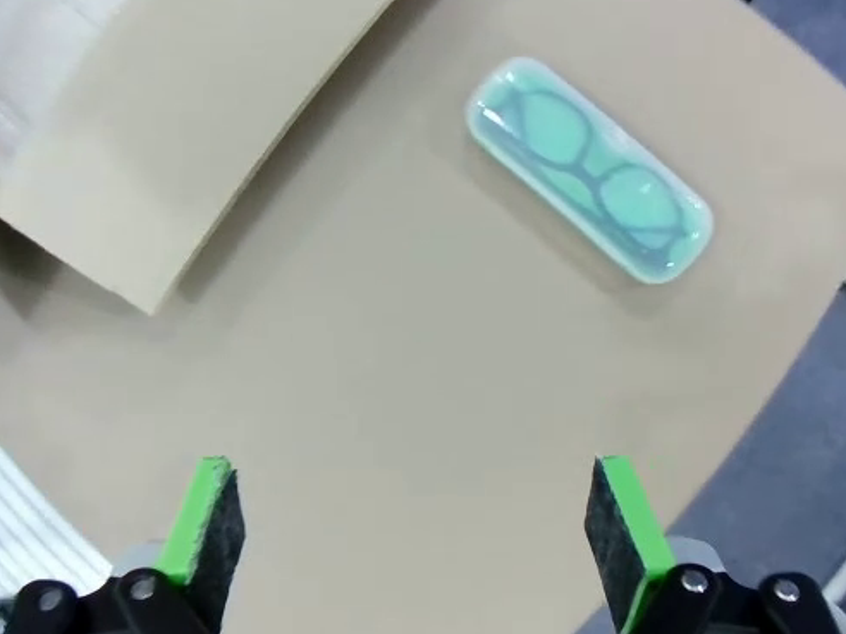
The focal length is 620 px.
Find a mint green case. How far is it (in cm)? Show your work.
Pixel: (544, 131)
Opposite edges: (487, 81), (694, 259)
Size in pixels = sqrt((694 - 487)^2 + (259 - 81)^2) = 273 px
Physical size ≈ 16.2 cm
Distance = focal length * physical size / size in pixels = 620 * 16.2 / 273 = 36.8 cm
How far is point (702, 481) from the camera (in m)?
0.368
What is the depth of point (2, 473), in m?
0.409
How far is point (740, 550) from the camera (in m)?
1.233
